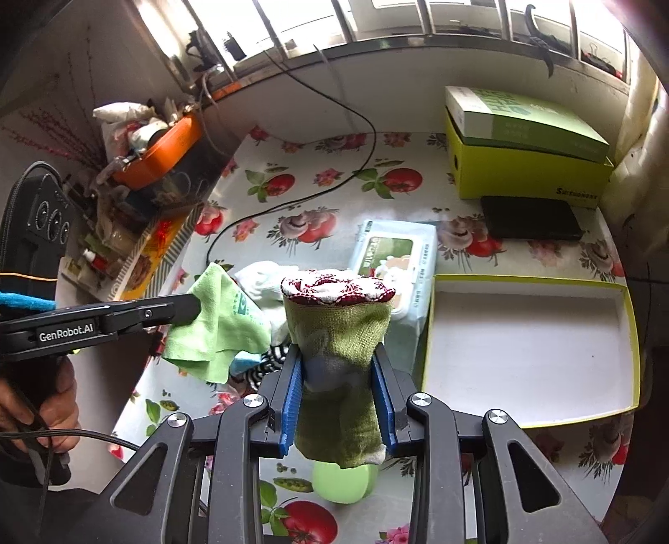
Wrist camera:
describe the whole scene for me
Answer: A gripper with blue pads is holding a green fabric item with a red and white edge over a table with a fruit-and-flower print cover. Small cloths, a pack of wipes and some boxes are on the table, with a barred window behind it. A second gripper arm and a person's hand show at the left.
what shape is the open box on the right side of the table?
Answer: Rectangular
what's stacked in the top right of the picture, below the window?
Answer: Two green boxes
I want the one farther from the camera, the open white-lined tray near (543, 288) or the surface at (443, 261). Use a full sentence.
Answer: When the open white-lined tray near (543, 288) and the surface at (443, 261) are compared by camera distance, the farther is the surface at (443, 261).
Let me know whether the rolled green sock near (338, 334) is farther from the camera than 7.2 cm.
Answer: Yes
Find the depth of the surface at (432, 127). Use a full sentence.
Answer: The surface at (432, 127) is at a depth of 41.8 cm.
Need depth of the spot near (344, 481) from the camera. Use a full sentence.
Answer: The spot near (344, 481) appears at a camera distance of 16.5 cm.
